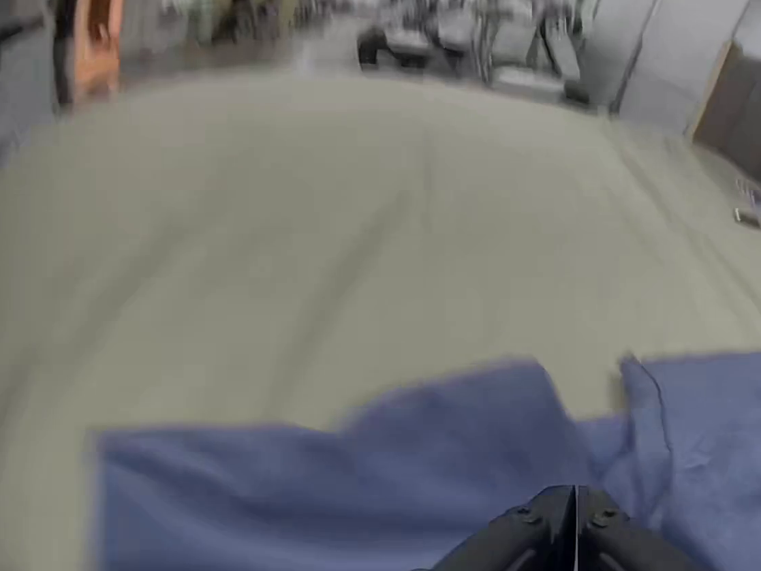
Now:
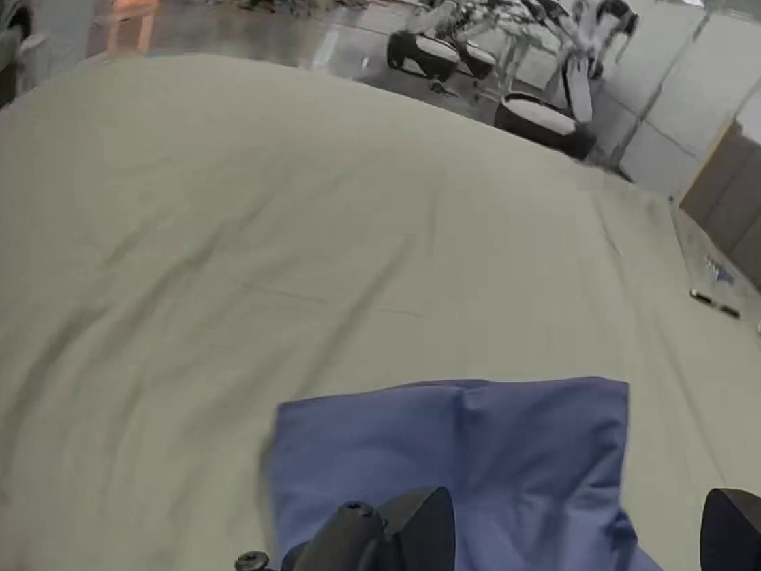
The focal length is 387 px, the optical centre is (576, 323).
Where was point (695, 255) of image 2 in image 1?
[726, 182]
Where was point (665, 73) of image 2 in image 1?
[644, 24]
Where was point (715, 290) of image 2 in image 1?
[757, 212]
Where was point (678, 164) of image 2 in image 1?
[678, 106]
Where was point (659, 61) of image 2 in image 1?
[635, 15]
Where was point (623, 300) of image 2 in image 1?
[671, 225]
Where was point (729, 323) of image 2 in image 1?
out of view
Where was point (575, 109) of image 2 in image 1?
[561, 68]
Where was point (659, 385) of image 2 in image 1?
[741, 311]
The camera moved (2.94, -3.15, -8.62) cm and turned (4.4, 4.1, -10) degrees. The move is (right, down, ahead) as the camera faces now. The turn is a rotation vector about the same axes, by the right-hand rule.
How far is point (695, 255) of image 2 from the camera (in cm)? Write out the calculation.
Same point in image 1: (726, 182)
Lens distortion: too large to triangulate
Depth by eye ≈ 93.2 cm
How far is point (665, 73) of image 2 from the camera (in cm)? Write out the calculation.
Same point in image 1: (644, 24)
Lens distortion: too large to triangulate
Depth by eye ≈ 303.6 cm
